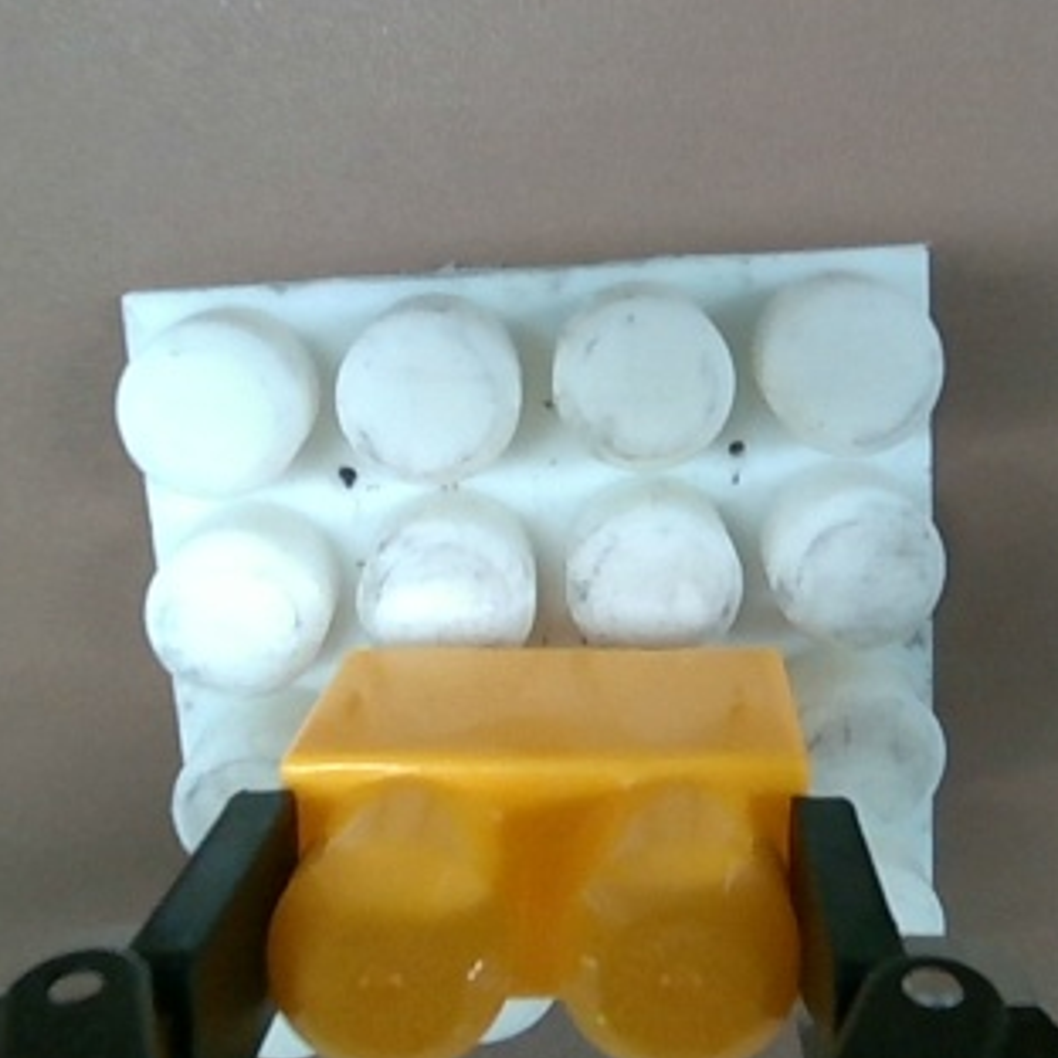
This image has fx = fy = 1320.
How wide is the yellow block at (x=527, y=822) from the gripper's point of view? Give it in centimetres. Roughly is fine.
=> 5 cm.
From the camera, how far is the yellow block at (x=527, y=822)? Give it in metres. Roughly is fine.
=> 0.15 m.
